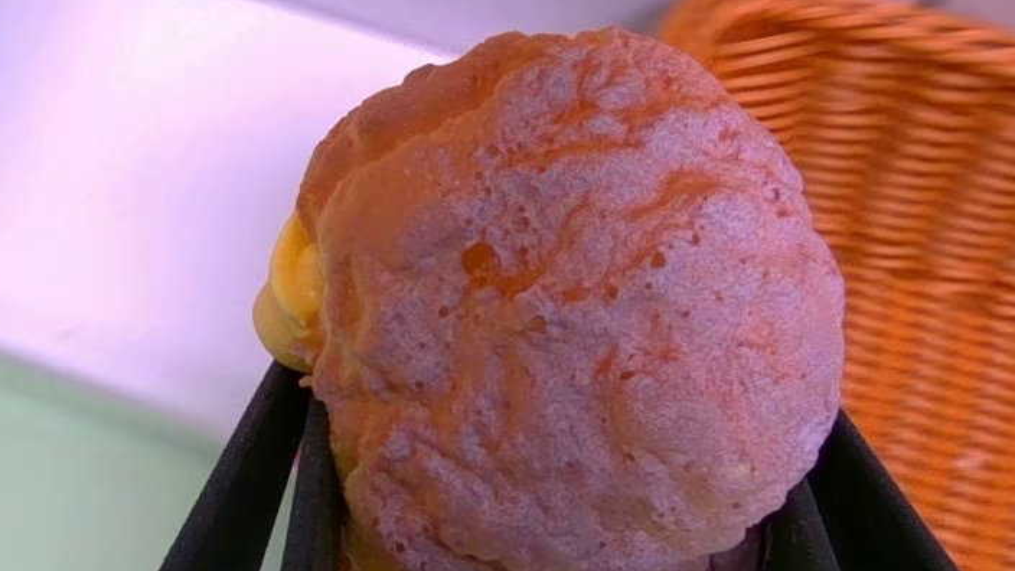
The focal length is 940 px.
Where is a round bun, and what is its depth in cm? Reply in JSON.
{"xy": [570, 343], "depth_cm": 9.2}
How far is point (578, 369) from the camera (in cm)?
9.2
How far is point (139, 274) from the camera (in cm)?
32.6
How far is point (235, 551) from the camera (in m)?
0.101
